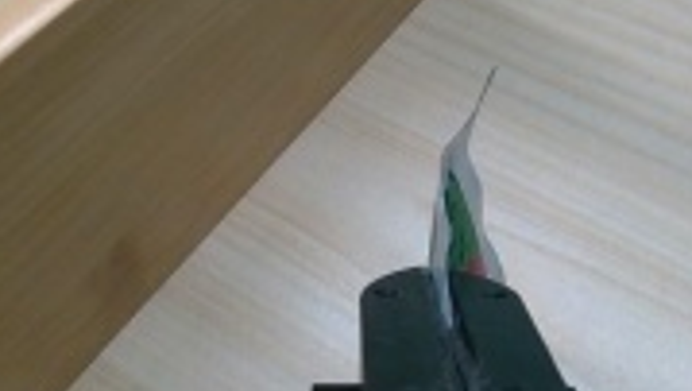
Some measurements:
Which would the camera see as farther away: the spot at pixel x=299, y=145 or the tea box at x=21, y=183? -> It would be the spot at pixel x=299, y=145.
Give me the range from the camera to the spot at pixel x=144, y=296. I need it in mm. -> The depth is 171 mm.
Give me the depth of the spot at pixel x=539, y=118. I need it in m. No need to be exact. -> Around 0.21 m.
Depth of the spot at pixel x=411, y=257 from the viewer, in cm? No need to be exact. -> About 18 cm.
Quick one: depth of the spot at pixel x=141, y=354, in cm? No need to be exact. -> Looks like 17 cm.
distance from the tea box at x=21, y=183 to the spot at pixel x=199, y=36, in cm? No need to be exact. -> Close to 4 cm.
